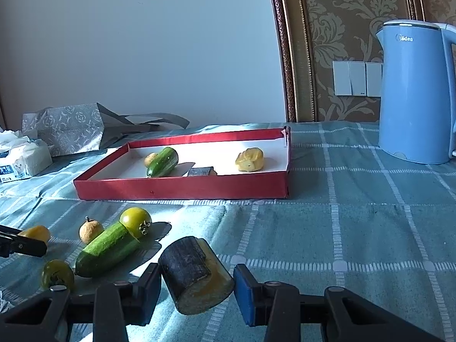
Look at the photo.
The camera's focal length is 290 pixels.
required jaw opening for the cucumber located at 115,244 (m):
0.03
